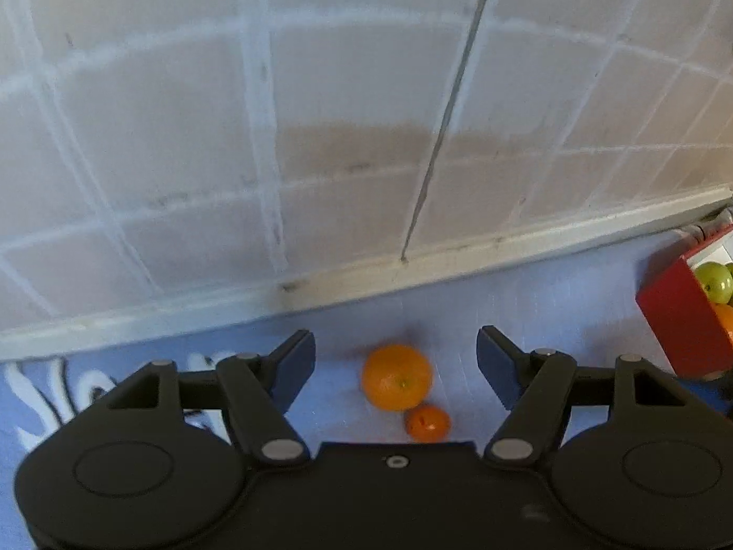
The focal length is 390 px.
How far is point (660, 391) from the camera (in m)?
0.070
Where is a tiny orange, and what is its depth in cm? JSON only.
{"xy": [428, 422], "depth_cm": 20.0}
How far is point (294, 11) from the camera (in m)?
0.100
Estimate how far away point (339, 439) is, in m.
0.199
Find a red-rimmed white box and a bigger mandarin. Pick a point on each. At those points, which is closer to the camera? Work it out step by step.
Red-rimmed white box: at (674, 304), depth ≈ 25.4 cm
Bigger mandarin: at (396, 380), depth ≈ 19.9 cm
Comparison: 19.9 < 25.4
Closer: bigger mandarin
